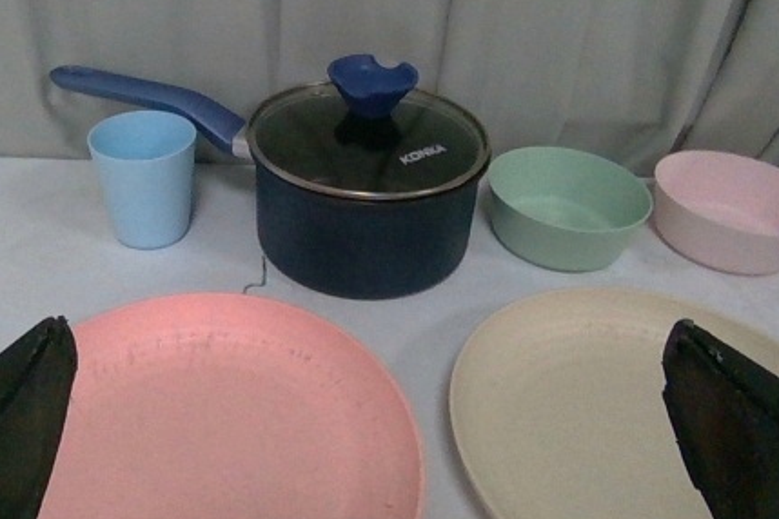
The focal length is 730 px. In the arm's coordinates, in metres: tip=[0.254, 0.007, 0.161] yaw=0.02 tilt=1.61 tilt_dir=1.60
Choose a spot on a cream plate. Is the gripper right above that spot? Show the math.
Cream plate: at (565, 438)
Spot straight below the gripper: below the picture
Gap right in the picture ≈ 0.152 m
Gap up in the picture ≈ 0.202 m
Picture right, in the arm's axes = (cos(yaw), sin(yaw)) = (cos(0.02), sin(0.02)) = (1.000, 0.020)
Picture up, in the arm's axes = (-sin(yaw), cos(yaw)) = (-0.020, 1.000)
Move = gap right * picture right + gap up * picture up = 0.152 * (1.000, 0.020) + 0.202 * (-0.020, 1.000) = (0.148, 0.205) m
New position = tip + move = (0.254, 0.007) + (0.148, 0.205) = (0.402, 0.212) m
Distance to move = sqrt(0.148^2 + 0.205^2) = 0.253 m
Lined up (within 0.02 m)? 0.253 >= 0.02, so no
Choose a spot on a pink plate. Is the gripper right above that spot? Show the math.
Pink plate: at (242, 447)
Spot straight below the gripper: below the picture
Gap right in the picture ≈ -0.025 m
Gap up in the picture ≈ 0.197 m
Picture right, in the arm's axes = (cos(yaw), sin(yaw)) = (cos(0.02), sin(0.02)) = (1.000, 0.020)
Picture up, in the arm's axes = (-sin(yaw), cos(yaw)) = (-0.020, 1.000)
Move = gap right * picture right + gap up * picture up = -0.025 * (1.000, 0.020) + 0.197 * (-0.020, 1.000) = (-0.029, 0.197) m
New position = tip + move = (0.254, 0.007) + (-0.029, 0.197) = (0.225, 0.204) m
Distance to move = sqrt((-0.029)^2 + 0.197^2) = 0.199 m
Lined up (within 0.02 m)? 0.199 >= 0.02, so no
